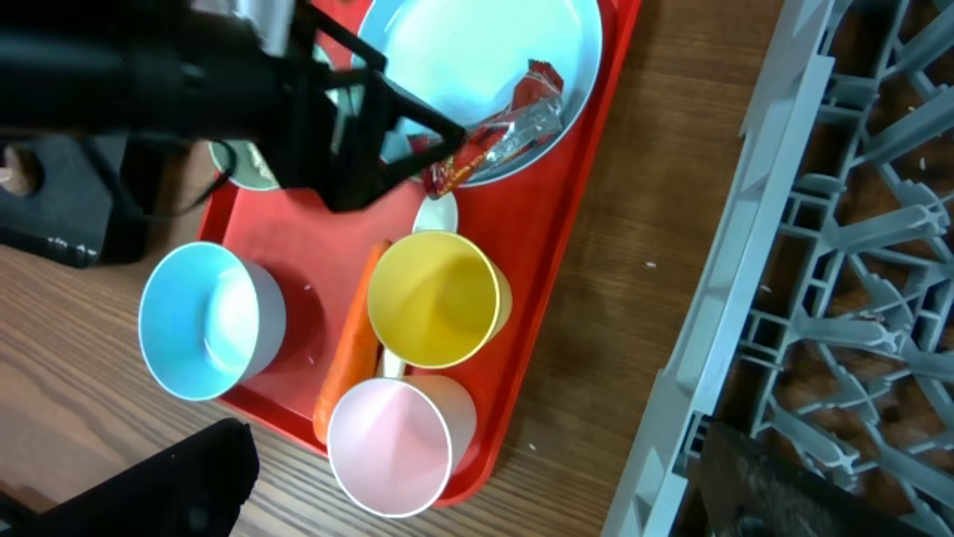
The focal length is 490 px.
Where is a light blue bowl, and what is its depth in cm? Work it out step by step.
Position in the image: (213, 303)
Opposite edges: (172, 392), (242, 260)
Size in the image = √((242 - 172)² + (392 - 260)²) = 149 px
Actual size ≈ 11.3 cm
Distance from the camera = focal length · actual size / size in the image = 490 · 11.3 / 149 = 37.2 cm
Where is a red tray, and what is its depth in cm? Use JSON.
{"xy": [309, 243], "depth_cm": 39.1}
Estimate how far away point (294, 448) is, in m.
0.385
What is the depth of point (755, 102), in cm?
28.4
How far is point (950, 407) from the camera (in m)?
0.246
